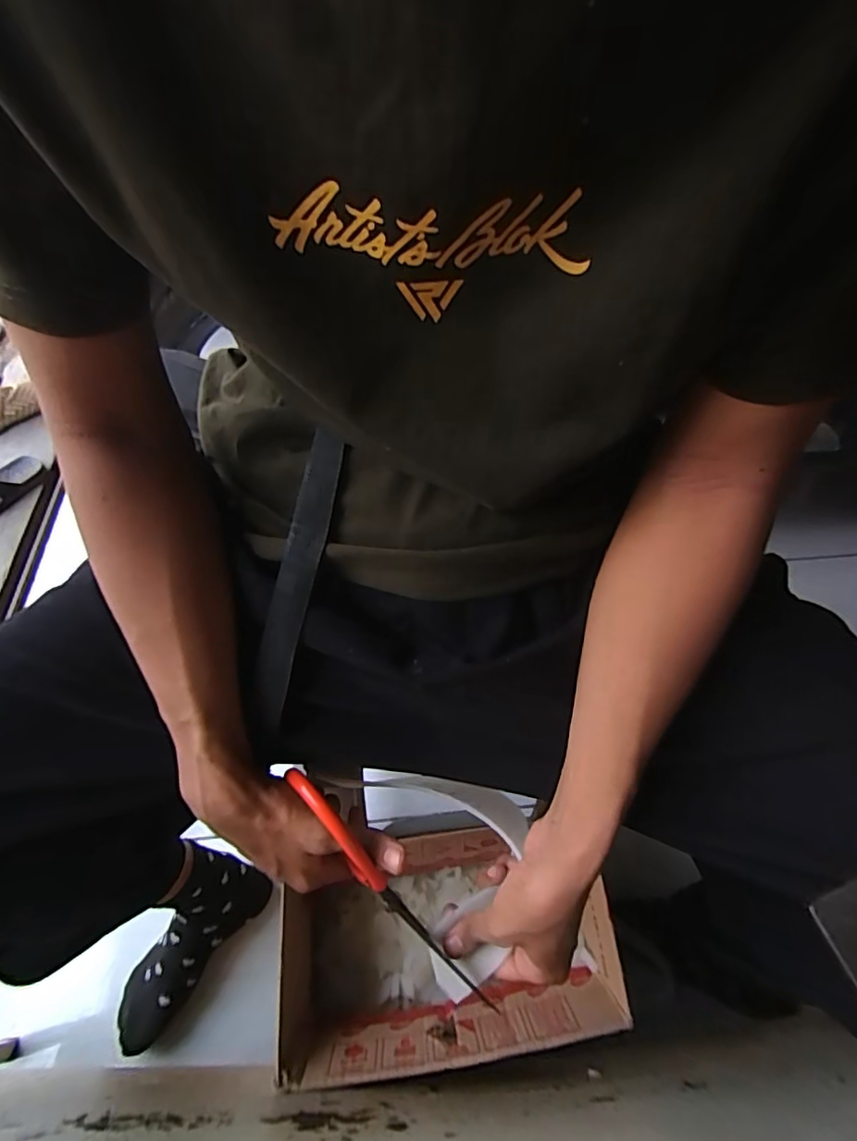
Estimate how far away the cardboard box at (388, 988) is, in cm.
53.7
